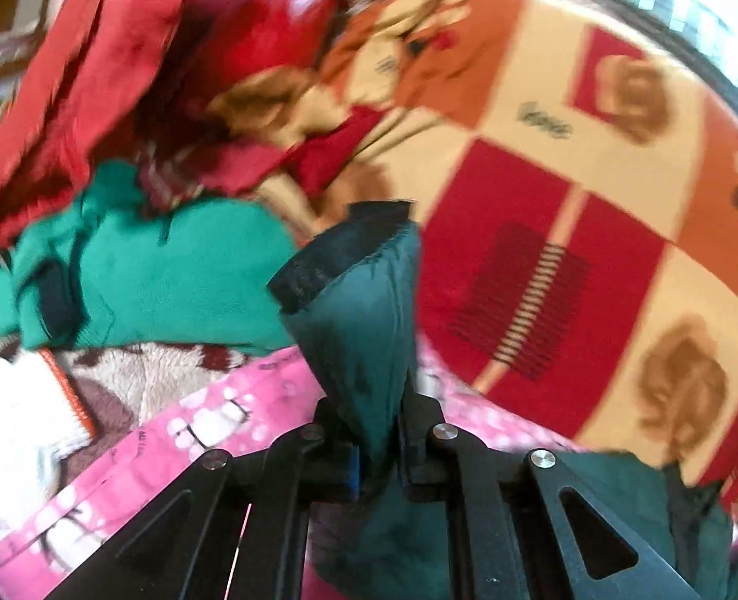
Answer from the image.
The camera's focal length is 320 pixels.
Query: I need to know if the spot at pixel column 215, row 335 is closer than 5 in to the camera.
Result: No.
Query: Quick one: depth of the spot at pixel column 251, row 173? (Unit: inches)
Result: 10.0 in.
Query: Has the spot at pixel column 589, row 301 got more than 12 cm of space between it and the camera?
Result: Yes.
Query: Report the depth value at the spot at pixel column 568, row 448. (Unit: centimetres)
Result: 26.6 cm.
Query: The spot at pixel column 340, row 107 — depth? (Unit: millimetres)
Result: 316 mm.
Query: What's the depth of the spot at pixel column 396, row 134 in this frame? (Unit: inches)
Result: 12.5 in.
